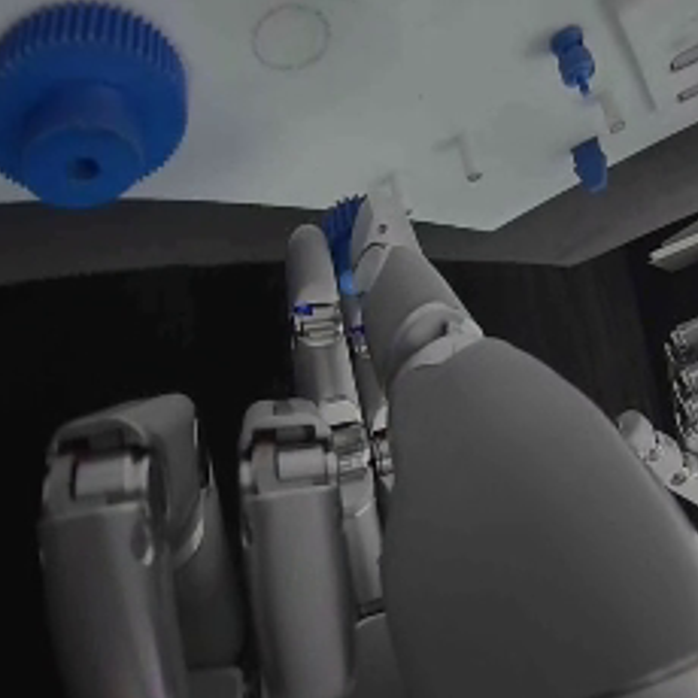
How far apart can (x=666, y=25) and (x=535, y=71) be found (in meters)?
0.055

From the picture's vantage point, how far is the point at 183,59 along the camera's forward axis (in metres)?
0.104

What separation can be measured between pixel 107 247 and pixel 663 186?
468 millimetres

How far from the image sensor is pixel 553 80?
5.79 inches

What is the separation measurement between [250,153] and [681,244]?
5.635 ft

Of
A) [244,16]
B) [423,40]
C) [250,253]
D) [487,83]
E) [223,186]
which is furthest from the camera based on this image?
[250,253]

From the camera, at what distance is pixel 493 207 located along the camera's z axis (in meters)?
0.285

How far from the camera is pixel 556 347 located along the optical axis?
3.794 feet

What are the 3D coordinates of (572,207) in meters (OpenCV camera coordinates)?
(0.209, -0.112, 0.342)

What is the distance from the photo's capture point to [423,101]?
0.495 ft

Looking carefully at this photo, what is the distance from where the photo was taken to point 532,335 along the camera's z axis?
3.337 ft

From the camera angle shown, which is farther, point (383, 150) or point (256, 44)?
point (383, 150)

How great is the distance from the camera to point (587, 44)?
0.410 feet

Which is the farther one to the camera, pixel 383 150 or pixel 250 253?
pixel 250 253

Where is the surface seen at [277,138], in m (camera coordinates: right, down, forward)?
(-0.030, -0.064, 0.153)

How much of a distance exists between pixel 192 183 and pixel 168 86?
0.066 meters

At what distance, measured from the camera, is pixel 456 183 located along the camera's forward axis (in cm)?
23.3
